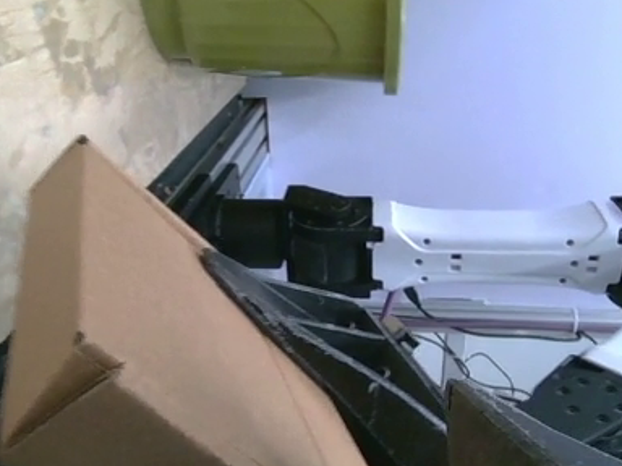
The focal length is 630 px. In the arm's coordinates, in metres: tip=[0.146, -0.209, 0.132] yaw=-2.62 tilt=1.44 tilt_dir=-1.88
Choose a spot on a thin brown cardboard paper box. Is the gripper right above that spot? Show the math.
Thin brown cardboard paper box: pixel (157, 413)
Where the gripper would land: (238, 385)
Error right in the picture ≈ -0.046 m
Error up in the picture ≈ 0.008 m, ignoring height (the point only appears below the landing spot because of the viewpoint)
Picture right, in the arm's axes = (cos(yaw), sin(yaw)) = (cos(-2.62), sin(-2.62)) = (-0.867, -0.498)
Picture up, in the arm's axes = (-sin(yaw), cos(yaw)) = (0.498, -0.867)
Move = error right × picture right + error up × picture up = -0.046 × (-0.867, -0.498) + 0.008 × (0.498, -0.867) = (0.044, 0.016) m
Target = tip + move = (0.146, -0.209) + (0.044, 0.016) = (0.190, -0.193) m
Length of the move = √(0.044² + 0.016²) = 0.047 m
Lined up (within 0.02 m)? 0.047 ≥ 0.02, so no
